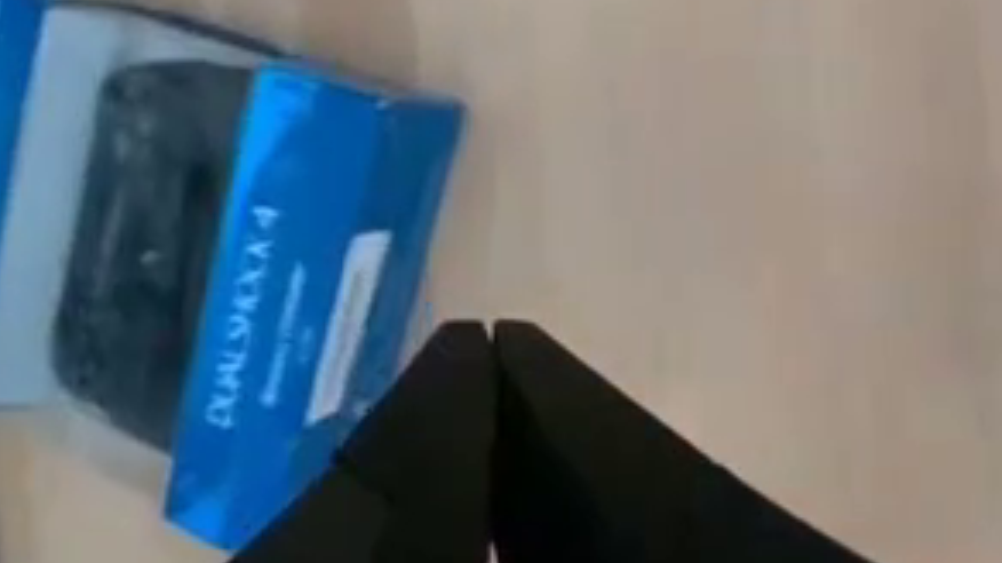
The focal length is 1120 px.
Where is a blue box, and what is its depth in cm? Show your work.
Pixel: (183, 296)
Edge pixels: (116, 467), (225, 35)
Apparent size = √((225 − 116)² + (467 − 35)²) = 446 px
True size ≈ 17.4 cm
Distance = focal length × true size ÷ apparent size = 1120 × 17.4 ÷ 446 = 43.7 cm
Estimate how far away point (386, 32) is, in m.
0.429
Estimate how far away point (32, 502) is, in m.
0.524
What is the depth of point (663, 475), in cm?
7.4
